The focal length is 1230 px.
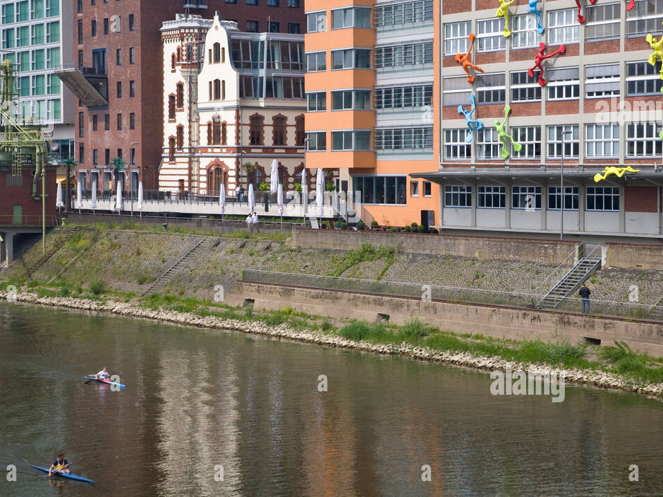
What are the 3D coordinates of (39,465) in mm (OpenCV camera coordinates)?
(-10259, 7615, 43105)

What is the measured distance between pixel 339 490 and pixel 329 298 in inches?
1168

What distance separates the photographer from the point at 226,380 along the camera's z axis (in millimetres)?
56501

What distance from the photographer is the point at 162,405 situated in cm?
5190

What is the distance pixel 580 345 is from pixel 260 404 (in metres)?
15.1

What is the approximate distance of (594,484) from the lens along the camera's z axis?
132ft

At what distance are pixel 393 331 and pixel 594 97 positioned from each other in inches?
705

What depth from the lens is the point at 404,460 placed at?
43.2m

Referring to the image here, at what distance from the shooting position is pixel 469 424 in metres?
47.8

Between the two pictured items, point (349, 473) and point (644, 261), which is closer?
point (349, 473)

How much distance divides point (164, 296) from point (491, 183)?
22.2 metres

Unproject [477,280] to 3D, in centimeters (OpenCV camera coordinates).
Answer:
(789, 176, 6651)

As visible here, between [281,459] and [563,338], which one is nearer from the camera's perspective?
[281,459]

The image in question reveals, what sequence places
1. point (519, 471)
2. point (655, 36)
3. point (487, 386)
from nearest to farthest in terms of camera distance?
point (519, 471) → point (487, 386) → point (655, 36)

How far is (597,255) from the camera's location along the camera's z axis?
2533 inches

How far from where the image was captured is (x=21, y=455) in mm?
44379

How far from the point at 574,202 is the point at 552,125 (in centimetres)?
466

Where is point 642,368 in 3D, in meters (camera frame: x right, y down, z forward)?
(13.28, 5.13, 52.58)

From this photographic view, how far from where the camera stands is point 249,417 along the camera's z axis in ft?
162

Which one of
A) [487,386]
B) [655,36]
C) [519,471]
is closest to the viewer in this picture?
[519,471]

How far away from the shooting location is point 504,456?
43.4 meters

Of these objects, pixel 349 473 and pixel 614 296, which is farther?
pixel 614 296

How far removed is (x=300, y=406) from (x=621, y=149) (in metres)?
26.9
